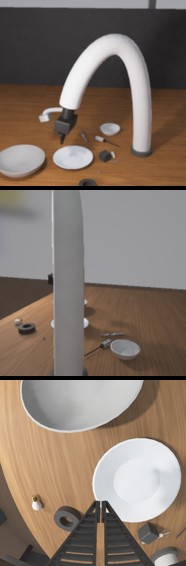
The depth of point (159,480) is 7.3 inches.
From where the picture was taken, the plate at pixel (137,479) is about 7.5 inches away.
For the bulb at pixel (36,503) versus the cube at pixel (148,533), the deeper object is the bulb.
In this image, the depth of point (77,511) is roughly 9.4 inches.
